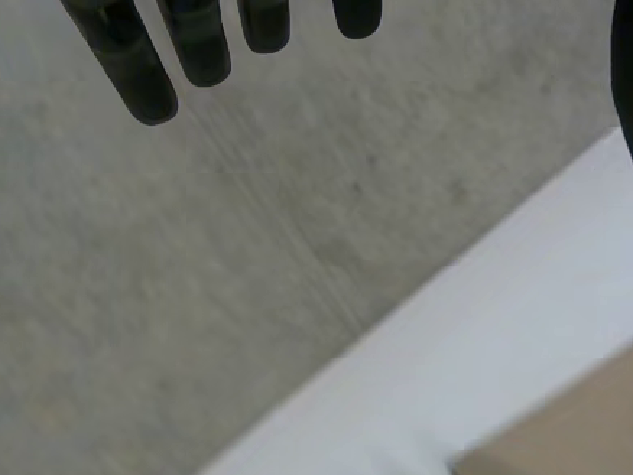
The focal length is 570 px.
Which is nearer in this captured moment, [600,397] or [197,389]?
[600,397]

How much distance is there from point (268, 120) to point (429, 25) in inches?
9.82

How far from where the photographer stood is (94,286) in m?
0.61

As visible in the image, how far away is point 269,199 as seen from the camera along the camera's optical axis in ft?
2.17

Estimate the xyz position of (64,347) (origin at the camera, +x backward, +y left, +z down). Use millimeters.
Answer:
(-600, 255, 112)

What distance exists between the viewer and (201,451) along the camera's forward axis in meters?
0.63

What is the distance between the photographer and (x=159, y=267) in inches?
24.68

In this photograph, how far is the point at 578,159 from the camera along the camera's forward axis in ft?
2.50

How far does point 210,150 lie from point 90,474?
1.189 ft

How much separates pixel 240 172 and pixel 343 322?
0.696 feet

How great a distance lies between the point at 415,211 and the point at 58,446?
0.47m

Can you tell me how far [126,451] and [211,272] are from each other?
207 mm

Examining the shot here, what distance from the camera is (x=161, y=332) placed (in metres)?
0.62

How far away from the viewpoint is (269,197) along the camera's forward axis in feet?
2.17

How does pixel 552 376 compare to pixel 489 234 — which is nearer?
pixel 552 376

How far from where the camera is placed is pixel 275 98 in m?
0.67

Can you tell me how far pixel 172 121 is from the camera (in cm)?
63.5

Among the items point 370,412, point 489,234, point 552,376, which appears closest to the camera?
point 552,376

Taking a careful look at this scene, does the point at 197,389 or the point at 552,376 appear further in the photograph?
the point at 197,389

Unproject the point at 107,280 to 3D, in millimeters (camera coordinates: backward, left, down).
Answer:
(-613, 216, 46)

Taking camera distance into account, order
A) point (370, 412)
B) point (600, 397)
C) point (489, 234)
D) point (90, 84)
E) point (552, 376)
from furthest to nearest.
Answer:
point (489, 234) → point (90, 84) → point (370, 412) → point (552, 376) → point (600, 397)

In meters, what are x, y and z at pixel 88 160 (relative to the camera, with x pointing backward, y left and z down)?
(-0.611, 0.234, -0.079)

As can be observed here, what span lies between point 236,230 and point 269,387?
0.602 feet
